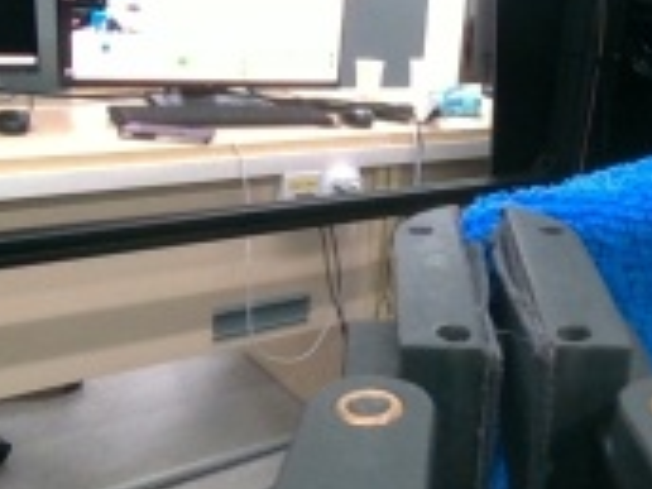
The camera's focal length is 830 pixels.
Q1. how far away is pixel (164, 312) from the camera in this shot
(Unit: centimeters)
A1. 155.0

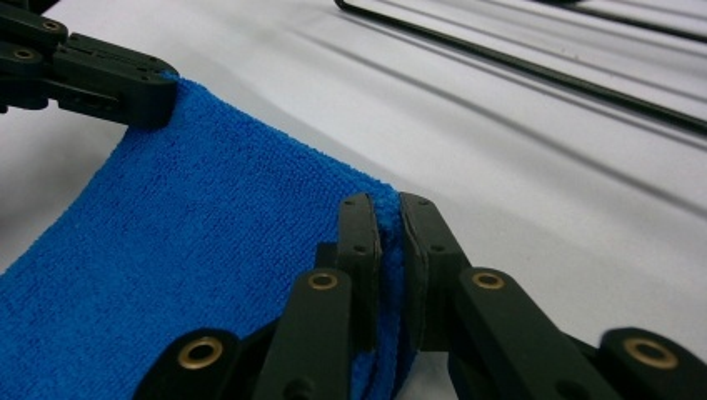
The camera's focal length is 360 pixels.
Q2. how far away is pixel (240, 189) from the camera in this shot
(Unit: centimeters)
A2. 13.1

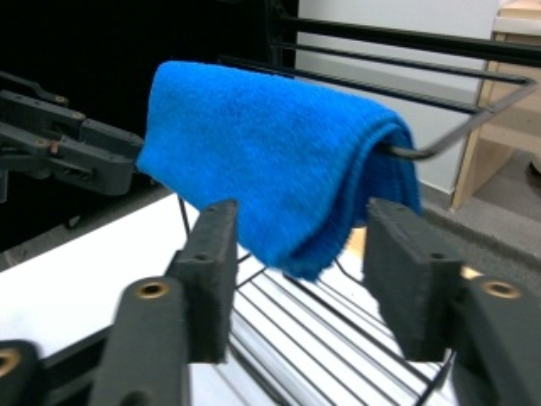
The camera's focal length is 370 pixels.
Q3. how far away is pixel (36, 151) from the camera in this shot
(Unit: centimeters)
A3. 19.4

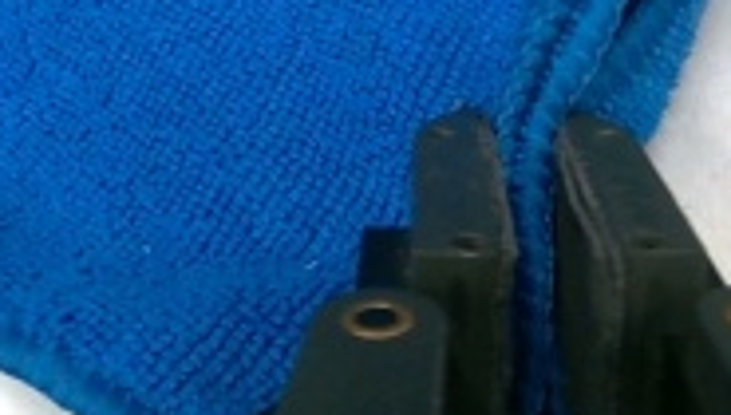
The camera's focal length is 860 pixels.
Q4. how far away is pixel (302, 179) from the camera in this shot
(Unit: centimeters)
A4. 11.0

